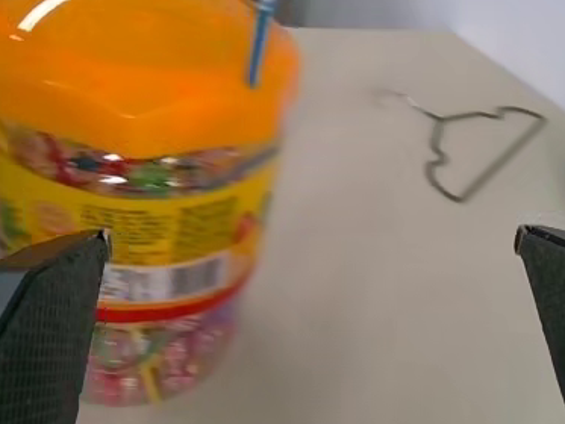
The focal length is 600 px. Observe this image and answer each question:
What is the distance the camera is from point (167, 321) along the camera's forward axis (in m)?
0.269

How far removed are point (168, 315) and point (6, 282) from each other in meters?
0.198

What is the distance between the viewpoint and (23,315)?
2.70 inches

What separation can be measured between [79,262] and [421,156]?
0.512 m

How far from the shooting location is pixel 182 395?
1.098 feet

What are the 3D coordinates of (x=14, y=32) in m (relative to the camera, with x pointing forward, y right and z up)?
(0.205, -0.092, 0.062)

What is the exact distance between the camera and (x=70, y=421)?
0.270 ft

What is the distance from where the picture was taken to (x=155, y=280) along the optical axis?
247 millimetres

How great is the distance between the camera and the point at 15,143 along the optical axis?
0.211 m

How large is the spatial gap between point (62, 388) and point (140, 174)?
0.140m

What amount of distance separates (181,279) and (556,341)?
18.2cm

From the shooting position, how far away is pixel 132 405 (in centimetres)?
31.4

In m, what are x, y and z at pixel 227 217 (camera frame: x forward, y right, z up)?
(0.243, -0.022, -0.002)

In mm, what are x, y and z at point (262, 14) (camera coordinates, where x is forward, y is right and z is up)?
(210, -7, 70)

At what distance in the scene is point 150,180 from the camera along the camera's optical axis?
0.707 ft

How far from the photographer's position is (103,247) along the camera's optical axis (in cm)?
10.4

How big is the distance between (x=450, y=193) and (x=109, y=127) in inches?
15.32
